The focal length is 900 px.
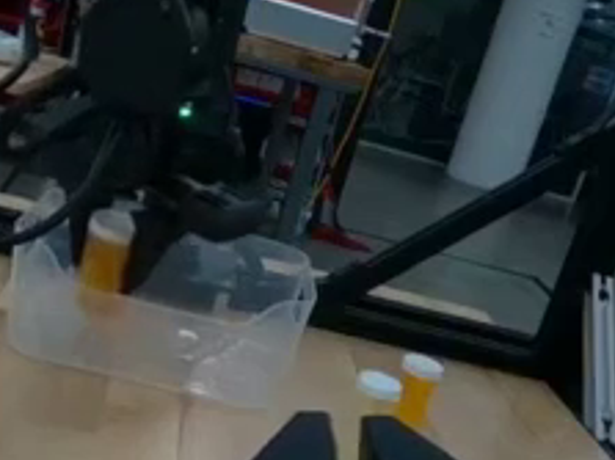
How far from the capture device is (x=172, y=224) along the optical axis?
0.55 m

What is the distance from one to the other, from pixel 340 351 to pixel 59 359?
0.847 ft

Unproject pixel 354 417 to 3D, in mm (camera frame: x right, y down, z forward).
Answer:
(32, 131, 615)

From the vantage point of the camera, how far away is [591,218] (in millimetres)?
798

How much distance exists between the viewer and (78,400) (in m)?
0.51

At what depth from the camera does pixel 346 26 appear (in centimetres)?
224.3

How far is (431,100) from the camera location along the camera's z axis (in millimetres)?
5246

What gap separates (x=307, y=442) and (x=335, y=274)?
2.306 ft

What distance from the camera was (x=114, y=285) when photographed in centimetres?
55.0

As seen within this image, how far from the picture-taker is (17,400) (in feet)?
1.62

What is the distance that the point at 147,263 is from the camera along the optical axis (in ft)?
1.81

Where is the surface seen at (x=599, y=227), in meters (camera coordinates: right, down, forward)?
(0.255, -0.001, 0.794)

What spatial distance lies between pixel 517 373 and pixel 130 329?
1.347 feet

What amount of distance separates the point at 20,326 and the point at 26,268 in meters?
0.04

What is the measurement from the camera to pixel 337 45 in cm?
225.7

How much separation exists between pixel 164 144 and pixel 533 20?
501.8cm

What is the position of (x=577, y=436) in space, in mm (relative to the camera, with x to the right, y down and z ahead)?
(213, 164, 701)

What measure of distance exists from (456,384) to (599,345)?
0.14 m
